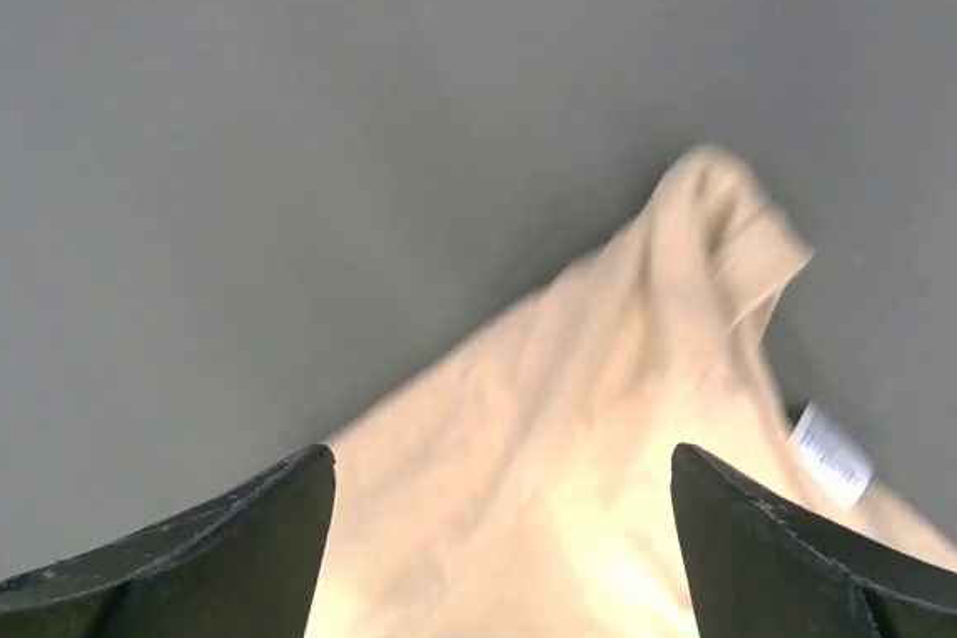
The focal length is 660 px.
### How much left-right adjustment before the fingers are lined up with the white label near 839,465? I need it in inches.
Just about 4.5 in right.

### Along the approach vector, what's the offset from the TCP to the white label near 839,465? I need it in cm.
3.8 cm ahead.

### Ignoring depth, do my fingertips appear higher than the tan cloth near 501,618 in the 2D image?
Yes.

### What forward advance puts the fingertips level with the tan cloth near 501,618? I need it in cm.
Around 1.1 cm forward.

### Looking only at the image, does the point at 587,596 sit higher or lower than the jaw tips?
In the image, the point at 587,596 appears lower than the jaw tips.

